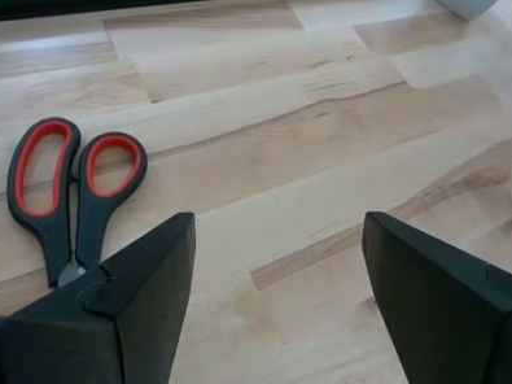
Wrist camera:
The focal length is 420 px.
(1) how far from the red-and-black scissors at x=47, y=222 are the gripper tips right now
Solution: 161 mm
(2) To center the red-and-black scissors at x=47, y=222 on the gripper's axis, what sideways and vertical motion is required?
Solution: 115 mm to the left; 54 mm down
